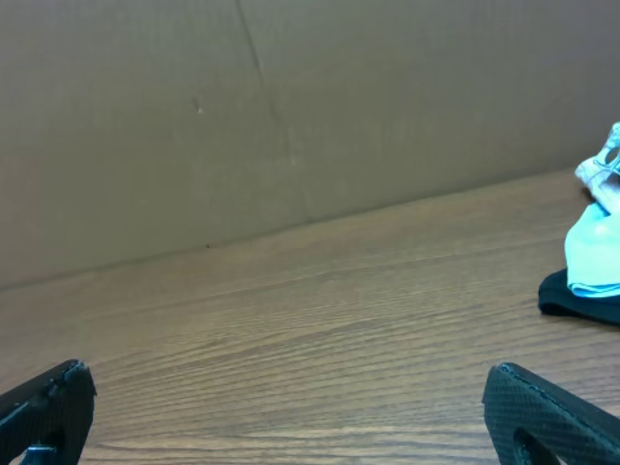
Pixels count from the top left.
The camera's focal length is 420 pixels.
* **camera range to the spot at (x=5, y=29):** 53.6cm
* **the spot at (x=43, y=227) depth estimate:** 71.7cm
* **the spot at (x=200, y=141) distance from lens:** 60.2cm
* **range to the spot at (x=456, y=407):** 29.9cm
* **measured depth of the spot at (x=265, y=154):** 60.6cm
